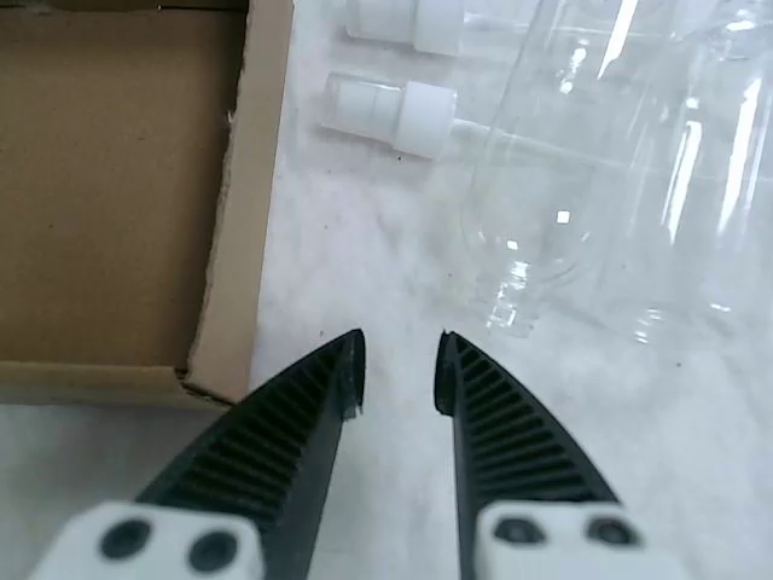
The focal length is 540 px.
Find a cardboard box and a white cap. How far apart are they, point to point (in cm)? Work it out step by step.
Cardboard box: pixel (135, 193), depth ≈ 18.3 cm
White cap: pixel (430, 24), depth ≈ 18.8 cm
Gap across the image ≈ 11.5 cm
Depth gap = 18.8 - 18.3 = 0.5 cm
Straight-line distance = √(gap across the image² + depth gap²) = √(11.5² + 0.5²) = 11.5 cm
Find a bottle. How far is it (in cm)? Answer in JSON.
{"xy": [685, 280], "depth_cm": 17.6}
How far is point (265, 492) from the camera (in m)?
0.086
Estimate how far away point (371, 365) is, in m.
0.167
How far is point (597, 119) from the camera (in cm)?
19.5
